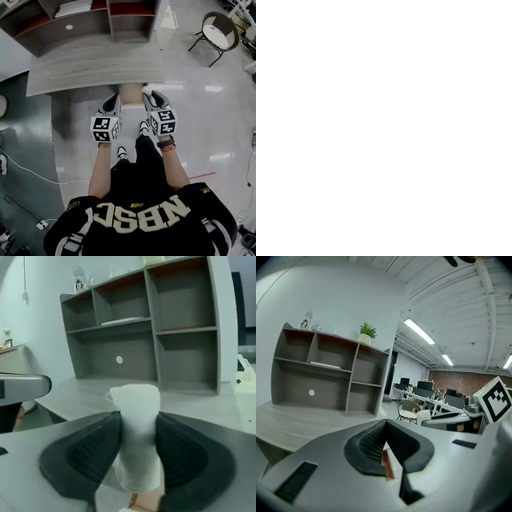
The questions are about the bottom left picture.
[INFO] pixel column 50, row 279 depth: 0.834 m
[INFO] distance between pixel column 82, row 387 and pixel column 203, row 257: 0.856 m
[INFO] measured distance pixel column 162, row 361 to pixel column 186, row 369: 0.133 m
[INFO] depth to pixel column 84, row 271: 0.647 m
